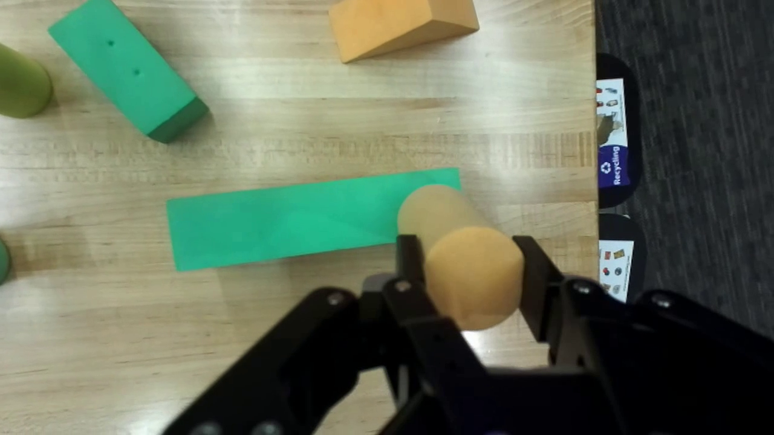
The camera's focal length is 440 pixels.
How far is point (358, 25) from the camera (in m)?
0.287
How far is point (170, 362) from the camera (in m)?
0.291
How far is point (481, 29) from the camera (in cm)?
31.9
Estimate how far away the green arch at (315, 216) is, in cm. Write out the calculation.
Physical size: about 3.6 cm
Endpoints: (311, 183), (320, 252)
Size in the image = sqrt((320 - 311)^2 + (252 - 183)^2) = 70 px
Depth = focal length * physical size / size in the image = 440 * 3.6 / 70 = 22.6 cm
